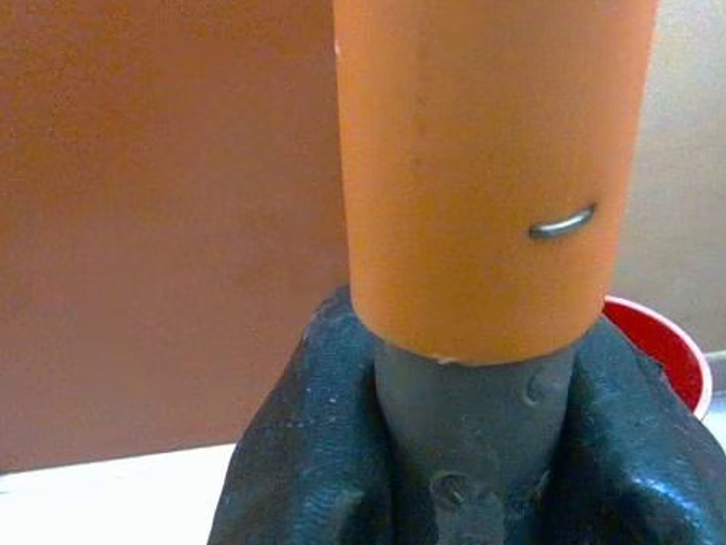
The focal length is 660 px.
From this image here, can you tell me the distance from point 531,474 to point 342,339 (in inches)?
0.96

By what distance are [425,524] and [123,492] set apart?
40.92 inches

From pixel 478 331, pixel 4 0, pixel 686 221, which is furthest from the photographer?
pixel 686 221

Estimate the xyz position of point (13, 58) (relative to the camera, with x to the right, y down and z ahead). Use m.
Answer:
(-0.355, -0.218, 0.682)

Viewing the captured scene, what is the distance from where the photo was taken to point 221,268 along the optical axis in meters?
0.841

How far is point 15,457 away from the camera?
40.63 inches

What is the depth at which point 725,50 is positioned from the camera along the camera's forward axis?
0.698 meters

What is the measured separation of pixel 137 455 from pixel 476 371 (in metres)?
1.087

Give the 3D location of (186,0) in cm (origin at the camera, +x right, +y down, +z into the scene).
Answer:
(-17.5, -27.0, 66.0)

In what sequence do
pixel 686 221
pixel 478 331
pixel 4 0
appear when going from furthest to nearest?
pixel 686 221 → pixel 4 0 → pixel 478 331

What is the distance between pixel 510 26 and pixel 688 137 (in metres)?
0.802

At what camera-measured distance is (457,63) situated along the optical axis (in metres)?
0.062

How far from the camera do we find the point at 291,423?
6.3 cm

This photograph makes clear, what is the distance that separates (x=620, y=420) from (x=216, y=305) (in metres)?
0.840

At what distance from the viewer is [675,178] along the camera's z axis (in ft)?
2.586

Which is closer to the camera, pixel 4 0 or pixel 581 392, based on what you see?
pixel 581 392

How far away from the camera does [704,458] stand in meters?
0.059

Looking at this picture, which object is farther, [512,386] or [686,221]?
[686,221]

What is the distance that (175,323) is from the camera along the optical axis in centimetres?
88.8

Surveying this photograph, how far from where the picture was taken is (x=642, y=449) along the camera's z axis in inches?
2.33

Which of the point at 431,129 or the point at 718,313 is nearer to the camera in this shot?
the point at 431,129

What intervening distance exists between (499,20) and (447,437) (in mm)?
40

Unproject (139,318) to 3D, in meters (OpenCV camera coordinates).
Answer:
(-0.293, 0.061, 0.880)
